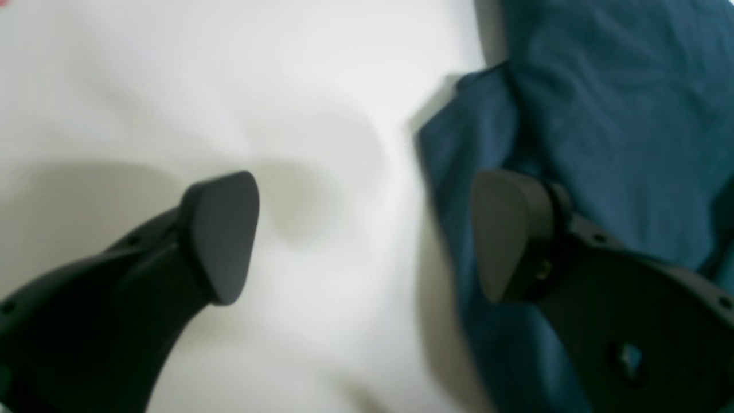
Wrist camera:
depth order the spot at (215,312) vs the spot at (675,90) - farther	The spot at (675,90)
the spot at (380,41) depth estimate	167 mm
Distance (the spot at (707,132), the spot at (436,50))	171 mm
Distance (the spot at (86,134), the spot at (350,78))	134 mm
the spot at (436,50) z-depth	170 mm
distance the spot at (675,90) to the spot at (380,41)	177 mm
